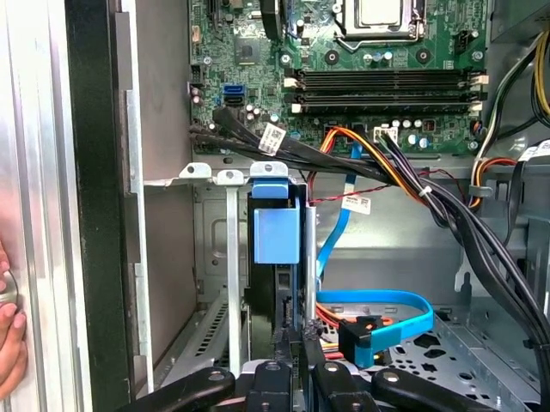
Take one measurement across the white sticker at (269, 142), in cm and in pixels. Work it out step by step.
Physical size: about 1.9 cm
Endpoints: (265, 152), (277, 127)
Size in the image = sqrt((277 - 265)^2 + (152 - 127)^2) = 28 px
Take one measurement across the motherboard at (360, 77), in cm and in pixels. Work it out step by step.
Physical size: about 23.4 cm
Endpoints: (192, 77), (487, 77)
Size in the image = 487 - 192 = 295 px
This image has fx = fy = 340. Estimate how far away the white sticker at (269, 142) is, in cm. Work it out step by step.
Depth = focal length * physical size / size in the image = 340 * 1.9 / 28 = 23.1 cm
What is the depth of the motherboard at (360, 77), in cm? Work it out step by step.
Depth = focal length * physical size / size in the image = 340 * 23.4 / 295 = 27.0 cm
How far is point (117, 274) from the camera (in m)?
0.148
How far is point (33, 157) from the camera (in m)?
0.324
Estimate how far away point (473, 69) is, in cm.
27.1
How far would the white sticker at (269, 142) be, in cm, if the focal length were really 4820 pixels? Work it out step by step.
Depth = focal length * physical size / size in the image = 4820 * 1.9 / 28 = 327.1 cm
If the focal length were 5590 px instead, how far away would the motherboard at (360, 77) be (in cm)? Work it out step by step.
Depth = focal length * physical size / size in the image = 5590 * 23.4 / 295 = 443.4 cm
